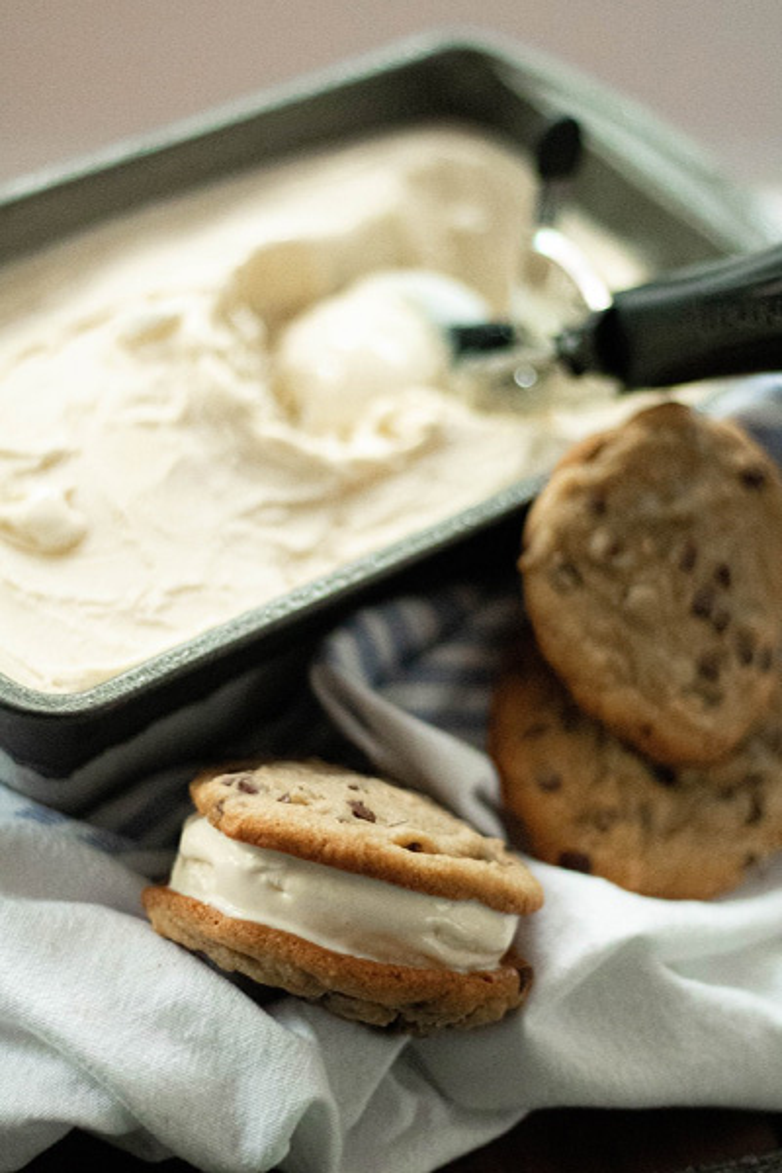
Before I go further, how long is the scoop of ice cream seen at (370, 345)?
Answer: 0.059 m.
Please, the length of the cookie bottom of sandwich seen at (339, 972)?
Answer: 0.075 m.
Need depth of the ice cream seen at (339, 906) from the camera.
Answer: 0.376 m.
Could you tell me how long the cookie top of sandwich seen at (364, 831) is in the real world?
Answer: 0.073 m.
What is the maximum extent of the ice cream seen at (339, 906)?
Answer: 0.068 m.
